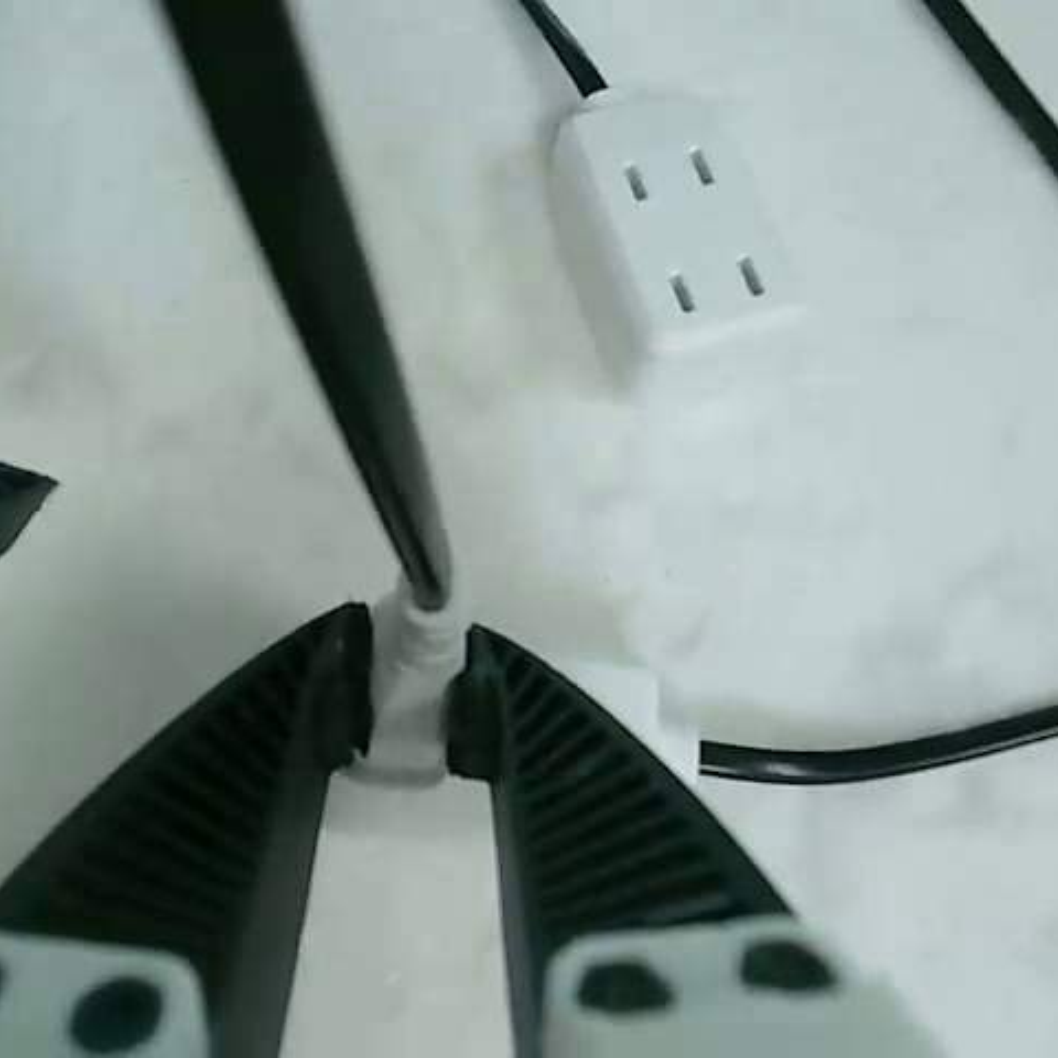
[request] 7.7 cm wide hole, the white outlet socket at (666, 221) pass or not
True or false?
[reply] True
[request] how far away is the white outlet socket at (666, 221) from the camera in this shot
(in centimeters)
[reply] 16.5 cm
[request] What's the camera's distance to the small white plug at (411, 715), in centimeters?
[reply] 12.4 cm
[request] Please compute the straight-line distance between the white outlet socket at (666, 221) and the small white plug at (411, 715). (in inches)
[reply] 3.7 in
